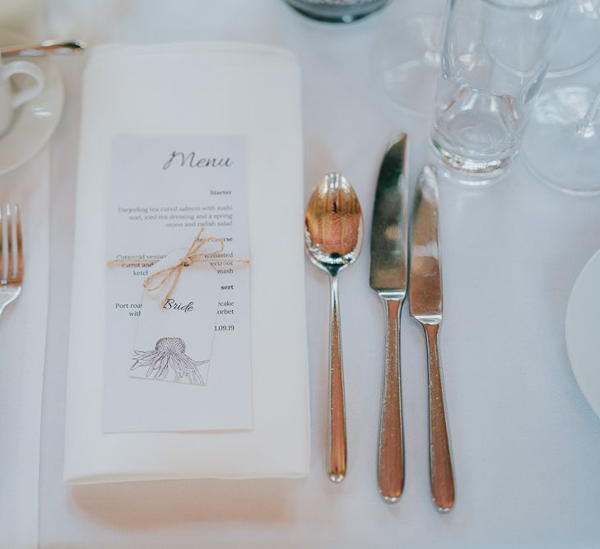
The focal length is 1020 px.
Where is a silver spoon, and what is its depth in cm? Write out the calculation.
Location: (334, 257)
Edge pixels: (332, 175), (337, 481)
Size in the image = √((337 - 332)² + (481 - 175)²) = 306 px
Real size ≈ 20.5 cm
Distance from the camera = focal length × real size / size in the image = 1020 × 20.5 / 306 = 68.3 cm
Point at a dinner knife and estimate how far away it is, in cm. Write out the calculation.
Location: (392, 306)
Edge pixels: (389, 501), (404, 133)
Size in the image = √((404 - 389)² + (501 - 133)²) = 368 px
Real size ≈ 24.1 cm
Distance from the camera = focal length × real size / size in the image = 1020 × 24.1 / 368 = 66.8 cm
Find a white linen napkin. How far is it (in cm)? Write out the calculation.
Location: (275, 253)
Edge pixels: (196, 477), (199, 46)
Size in the image = √((199 - 196)² + (477 - 46)²) = 431 px
Real size ≈ 28.7 cm
Distance from the camera = focal length × real size / size in the image = 1020 × 28.7 / 431 = 67.9 cm
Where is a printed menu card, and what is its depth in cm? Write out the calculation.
Location: (176, 286)
Edge pixels: (176, 429), (179, 137)
Size in the image = √((179 - 176)² + (429 - 137)²) = 292 px
Real size ≈ 18.8 cm
Distance from the camera = focal length × real size / size in the image = 1020 × 18.8 / 292 = 65.7 cm
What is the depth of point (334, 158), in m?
0.720
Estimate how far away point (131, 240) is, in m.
0.672
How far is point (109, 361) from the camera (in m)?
0.637
